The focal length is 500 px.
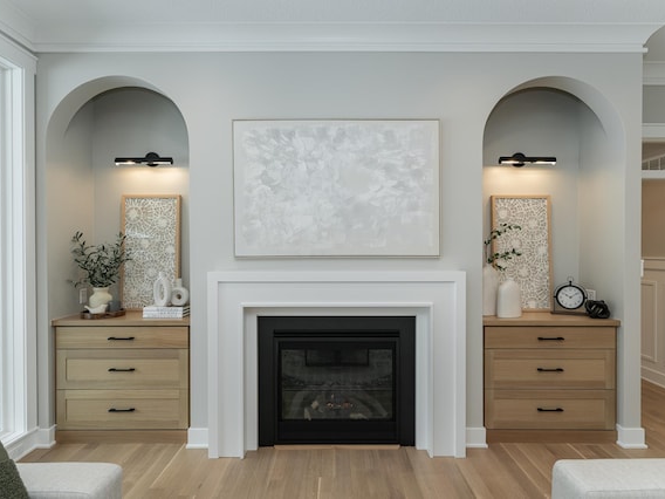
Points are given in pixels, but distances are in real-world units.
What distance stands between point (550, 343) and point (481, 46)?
203 centimetres

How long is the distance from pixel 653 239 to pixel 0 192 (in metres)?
5.52

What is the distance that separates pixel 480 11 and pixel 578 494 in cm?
264

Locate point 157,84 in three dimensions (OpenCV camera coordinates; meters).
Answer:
(-1.16, -1.09, 3.33)

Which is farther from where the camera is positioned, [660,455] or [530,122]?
[530,122]

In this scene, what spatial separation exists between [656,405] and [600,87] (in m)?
2.69

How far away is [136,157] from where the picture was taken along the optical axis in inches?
150

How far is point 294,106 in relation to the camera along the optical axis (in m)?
3.33

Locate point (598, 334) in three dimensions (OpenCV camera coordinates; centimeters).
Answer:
(179, 57, 337)

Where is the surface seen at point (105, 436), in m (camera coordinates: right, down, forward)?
(-1.52, 1.26, 3.36)

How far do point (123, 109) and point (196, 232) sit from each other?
1.28 meters

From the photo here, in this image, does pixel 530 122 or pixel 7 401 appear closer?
pixel 7 401

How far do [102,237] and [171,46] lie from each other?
1.52m

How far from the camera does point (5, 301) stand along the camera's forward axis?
3181 mm

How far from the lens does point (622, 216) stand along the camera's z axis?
3354 millimetres

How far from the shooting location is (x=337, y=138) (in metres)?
3.31

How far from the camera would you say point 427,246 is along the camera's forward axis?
3.32m

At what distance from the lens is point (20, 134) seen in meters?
3.19

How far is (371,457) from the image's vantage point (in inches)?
125

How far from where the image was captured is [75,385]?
132 inches

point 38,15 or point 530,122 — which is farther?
point 530,122
